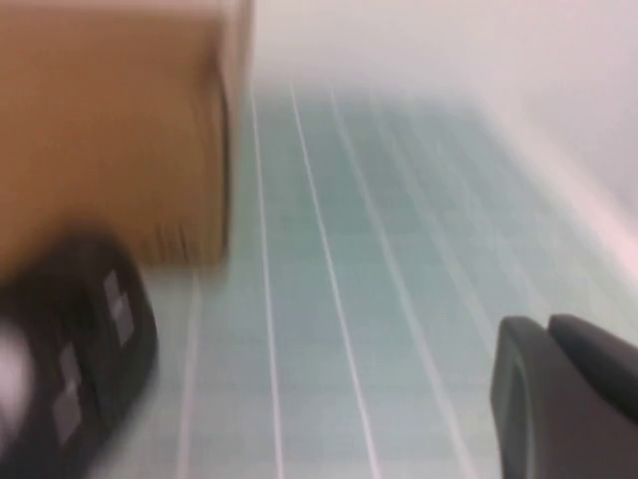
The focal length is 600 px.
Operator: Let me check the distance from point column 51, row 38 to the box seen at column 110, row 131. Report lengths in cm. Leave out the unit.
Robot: 20.0
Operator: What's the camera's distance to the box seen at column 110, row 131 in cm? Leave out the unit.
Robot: 34.8
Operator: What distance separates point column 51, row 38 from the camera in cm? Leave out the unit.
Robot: 49.1
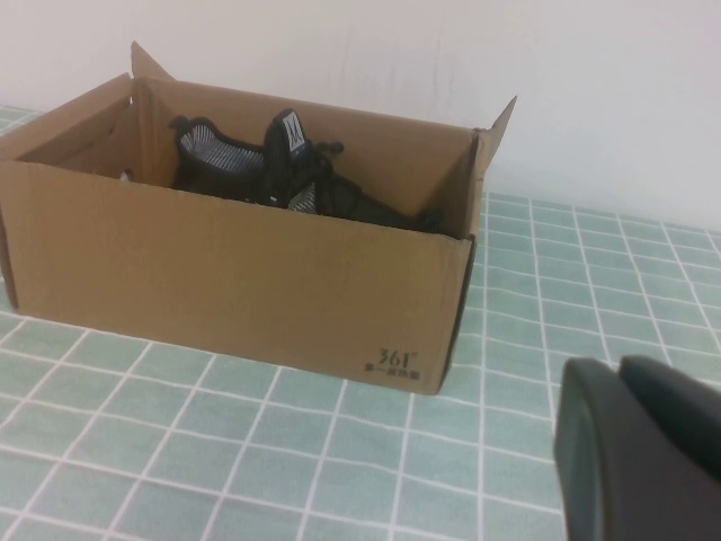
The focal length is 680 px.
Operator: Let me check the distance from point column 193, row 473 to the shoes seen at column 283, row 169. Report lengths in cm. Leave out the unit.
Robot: 25.4
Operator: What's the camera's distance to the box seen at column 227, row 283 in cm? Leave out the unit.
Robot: 44.7
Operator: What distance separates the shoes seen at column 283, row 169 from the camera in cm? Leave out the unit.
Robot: 54.4
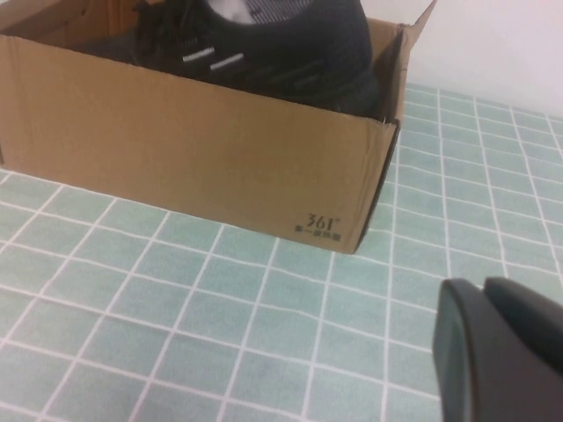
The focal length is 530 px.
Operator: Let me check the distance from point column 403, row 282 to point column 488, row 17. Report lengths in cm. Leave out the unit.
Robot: 42.2
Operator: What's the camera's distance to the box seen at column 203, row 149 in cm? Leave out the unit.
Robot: 39.8
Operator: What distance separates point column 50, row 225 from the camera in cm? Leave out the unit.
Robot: 41.7
